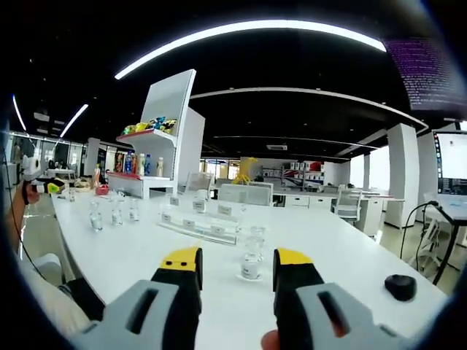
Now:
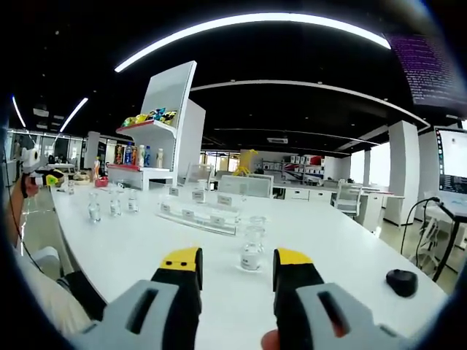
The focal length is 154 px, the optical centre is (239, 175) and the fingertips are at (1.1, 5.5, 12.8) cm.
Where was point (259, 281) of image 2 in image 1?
[259, 289]
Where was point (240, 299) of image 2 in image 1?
[241, 306]
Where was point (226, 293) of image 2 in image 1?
[227, 301]
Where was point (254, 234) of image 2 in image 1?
[255, 245]
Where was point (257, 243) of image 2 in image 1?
[257, 253]
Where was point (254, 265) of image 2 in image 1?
[254, 274]
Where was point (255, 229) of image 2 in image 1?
[255, 239]
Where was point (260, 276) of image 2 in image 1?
[260, 285]
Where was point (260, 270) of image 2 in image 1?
[261, 278]
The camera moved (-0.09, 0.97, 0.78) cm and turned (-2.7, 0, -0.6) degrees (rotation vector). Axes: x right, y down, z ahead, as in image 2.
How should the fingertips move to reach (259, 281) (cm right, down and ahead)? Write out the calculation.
Same point in image 1: (259, 289)
Lens distortion: too large to triangulate
Depth by eye ≈ 23.7 cm
Right of the camera ≈ 3.7 cm
Down from the camera ≈ 19.9 cm
Offset = (right, down, depth) - fingertips = (3.7, 19.9, 23.7) - (1.1, 5.5, 12.8) = (2.6, 14.4, 10.9) cm
Between the fingers? no
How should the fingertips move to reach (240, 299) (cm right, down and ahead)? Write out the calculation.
Same point in image 1: (241, 306)
Lens distortion: too large to triangulate
Depth by eye ≈ 18.7 cm
Right of the camera ≈ 0.1 cm
Down from the camera ≈ 19.7 cm
Offset = (right, down, depth) - fingertips = (0.1, 19.7, 18.7) - (1.1, 5.5, 12.8) = (-1.0, 14.2, 5.9) cm
Between the fingers? no
